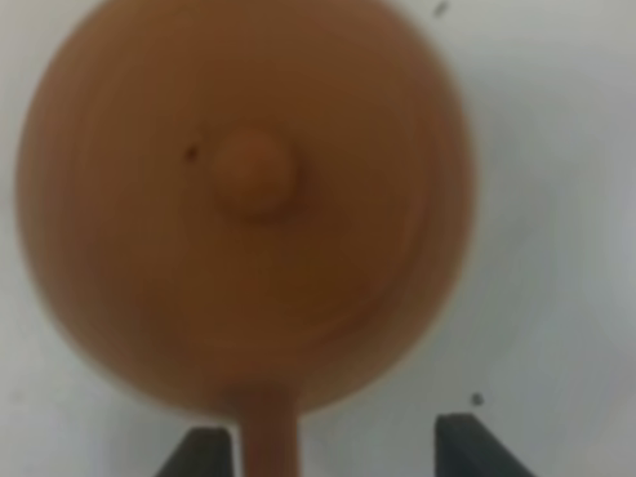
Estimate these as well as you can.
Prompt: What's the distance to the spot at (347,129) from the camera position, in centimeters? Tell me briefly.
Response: Looks like 19.2 centimetres.

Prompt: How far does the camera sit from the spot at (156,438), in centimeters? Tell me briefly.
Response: Around 19.0 centimetres.

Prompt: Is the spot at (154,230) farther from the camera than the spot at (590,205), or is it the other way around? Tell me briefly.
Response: The spot at (590,205) is farther.

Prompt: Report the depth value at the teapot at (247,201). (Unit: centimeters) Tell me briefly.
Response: Close to 18.5 centimetres.

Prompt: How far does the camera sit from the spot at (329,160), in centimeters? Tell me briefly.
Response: I'd estimate 19.0 centimetres.

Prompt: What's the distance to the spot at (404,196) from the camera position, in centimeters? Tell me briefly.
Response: 19.5 centimetres or so.

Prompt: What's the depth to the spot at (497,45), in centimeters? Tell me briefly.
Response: Somewhere near 20.8 centimetres.

